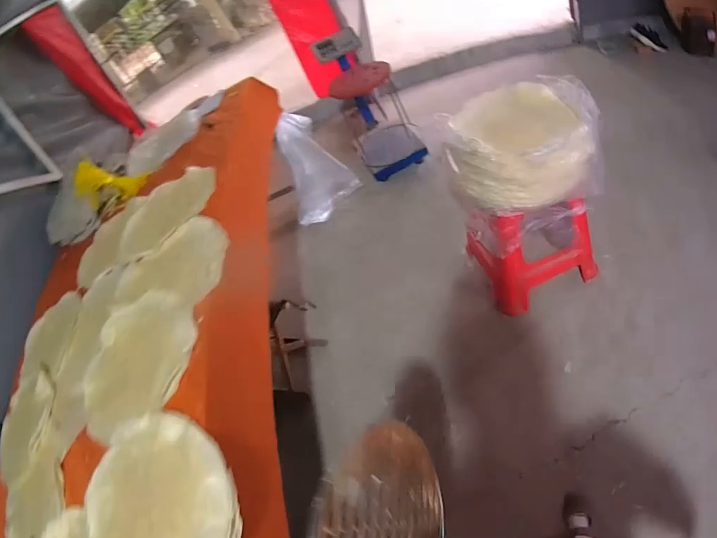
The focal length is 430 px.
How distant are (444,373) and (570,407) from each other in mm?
413

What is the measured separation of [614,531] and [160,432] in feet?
3.593

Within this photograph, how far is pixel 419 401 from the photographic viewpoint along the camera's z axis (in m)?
1.248

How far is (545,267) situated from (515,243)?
16.1 centimetres

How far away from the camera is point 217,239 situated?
0.967 m

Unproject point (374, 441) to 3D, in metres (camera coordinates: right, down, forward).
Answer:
(0.015, 0.205, 0.489)

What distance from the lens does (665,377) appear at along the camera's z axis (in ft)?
3.344

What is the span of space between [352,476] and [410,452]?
146mm

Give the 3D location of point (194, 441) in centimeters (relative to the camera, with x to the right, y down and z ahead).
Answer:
(-28.5, 27.6, 64.7)

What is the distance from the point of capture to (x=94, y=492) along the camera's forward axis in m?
0.640

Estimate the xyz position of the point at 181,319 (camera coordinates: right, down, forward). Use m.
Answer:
(-0.377, 0.095, 0.857)

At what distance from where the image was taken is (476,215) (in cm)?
128.2

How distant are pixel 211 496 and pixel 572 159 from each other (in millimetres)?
1062

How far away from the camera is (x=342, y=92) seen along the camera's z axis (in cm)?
182.2

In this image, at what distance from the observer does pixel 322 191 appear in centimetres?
202.1

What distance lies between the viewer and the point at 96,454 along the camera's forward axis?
2.305ft

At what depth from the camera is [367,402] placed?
1.364 m
